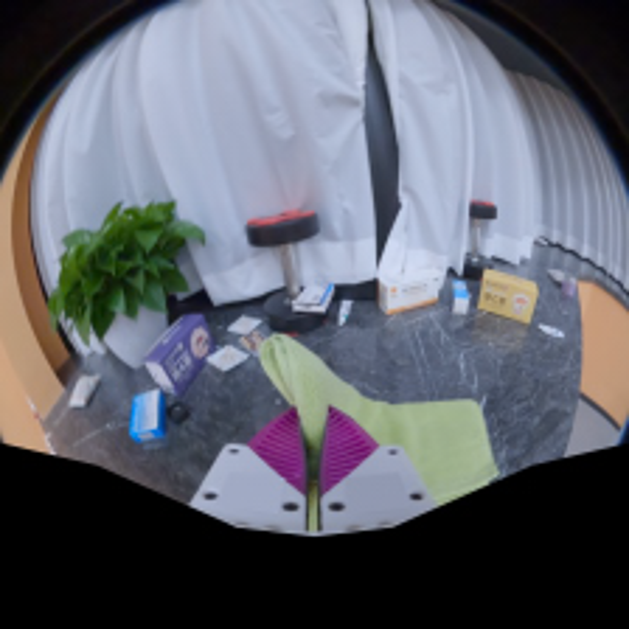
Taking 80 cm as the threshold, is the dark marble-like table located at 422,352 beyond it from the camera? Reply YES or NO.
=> NO
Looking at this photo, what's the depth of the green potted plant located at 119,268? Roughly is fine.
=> Approx. 34 cm
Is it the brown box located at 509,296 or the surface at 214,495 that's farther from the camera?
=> The brown box located at 509,296
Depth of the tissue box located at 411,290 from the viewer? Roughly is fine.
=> Approx. 59 cm
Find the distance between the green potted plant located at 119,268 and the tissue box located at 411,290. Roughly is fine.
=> Approx. 65 cm
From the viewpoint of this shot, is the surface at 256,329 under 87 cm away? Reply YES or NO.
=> YES
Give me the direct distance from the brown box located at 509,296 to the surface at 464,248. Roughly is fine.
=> Approx. 26 cm
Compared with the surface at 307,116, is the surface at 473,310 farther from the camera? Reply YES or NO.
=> YES
